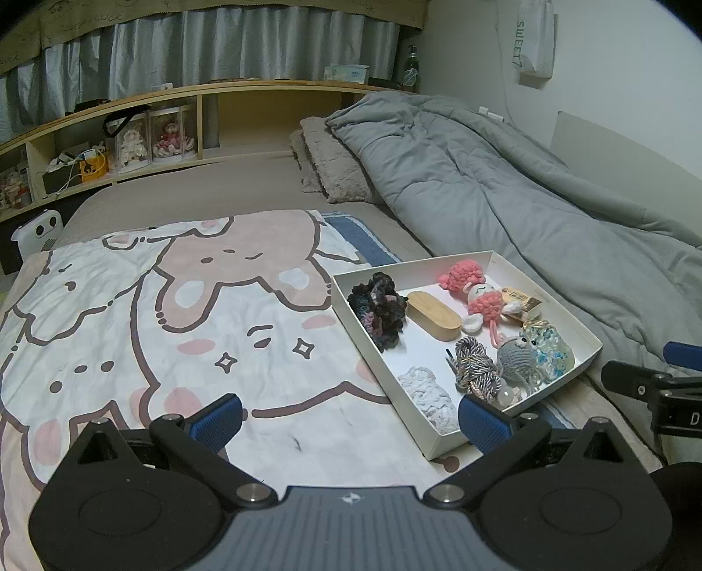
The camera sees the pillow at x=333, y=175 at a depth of eighty-six centimetres.
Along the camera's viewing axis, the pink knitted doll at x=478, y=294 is forty-five centimetres out.
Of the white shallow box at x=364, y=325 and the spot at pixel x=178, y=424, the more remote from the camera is the white shallow box at x=364, y=325.
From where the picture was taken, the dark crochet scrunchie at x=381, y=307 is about thirty-nine centimetres away.
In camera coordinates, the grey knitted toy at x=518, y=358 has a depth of thirty-six centimetres.
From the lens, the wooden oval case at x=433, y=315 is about forty-four centimetres away.
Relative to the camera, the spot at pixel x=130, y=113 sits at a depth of seventy-nine centimetres.
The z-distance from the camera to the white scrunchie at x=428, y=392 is thirty-two centimetres.
